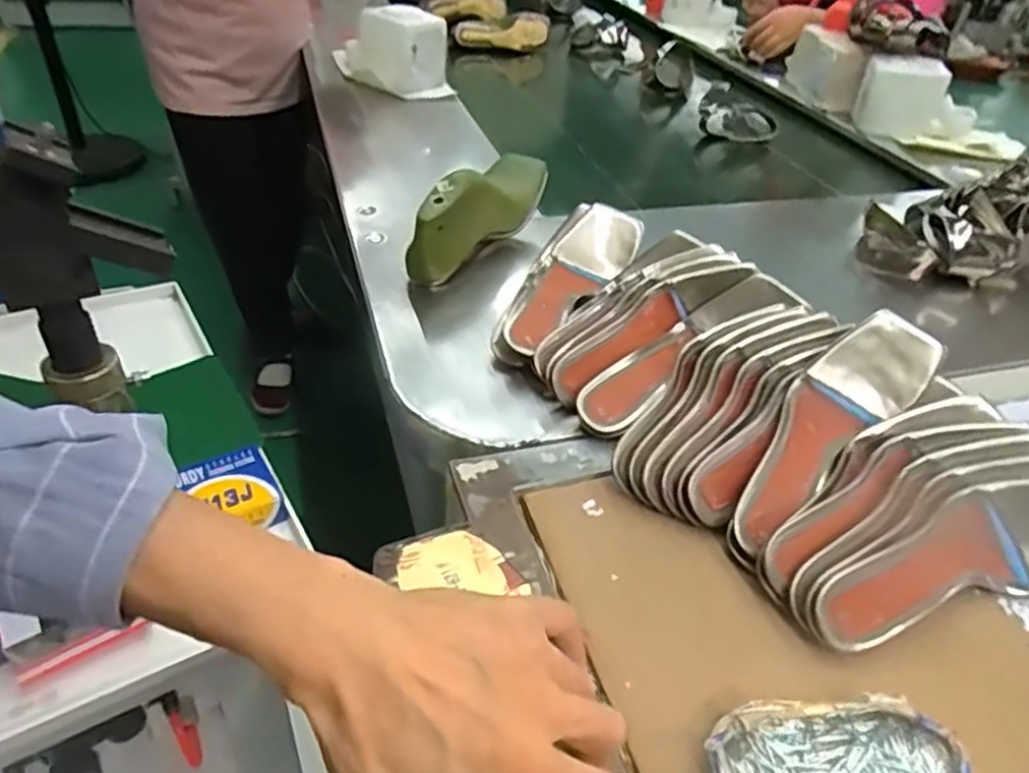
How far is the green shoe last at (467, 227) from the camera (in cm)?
74.0
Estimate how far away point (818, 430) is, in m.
0.486
